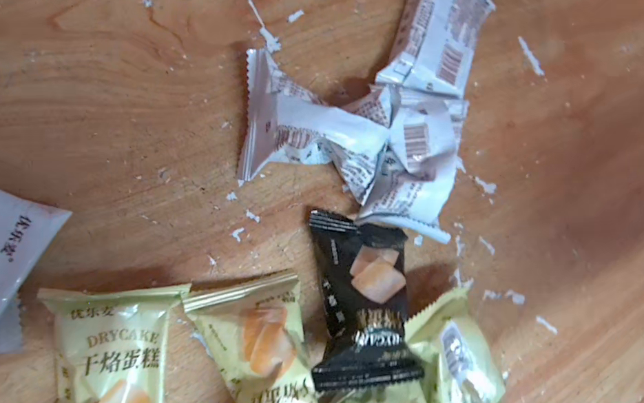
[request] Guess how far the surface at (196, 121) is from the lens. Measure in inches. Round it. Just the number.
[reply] 8
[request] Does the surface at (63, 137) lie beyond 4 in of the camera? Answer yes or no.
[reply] Yes
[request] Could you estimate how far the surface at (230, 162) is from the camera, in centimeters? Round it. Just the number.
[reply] 22
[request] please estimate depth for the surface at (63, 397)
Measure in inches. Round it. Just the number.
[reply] 7
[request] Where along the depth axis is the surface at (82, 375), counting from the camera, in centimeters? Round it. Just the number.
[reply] 16
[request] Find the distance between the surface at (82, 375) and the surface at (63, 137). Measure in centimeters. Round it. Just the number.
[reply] 9
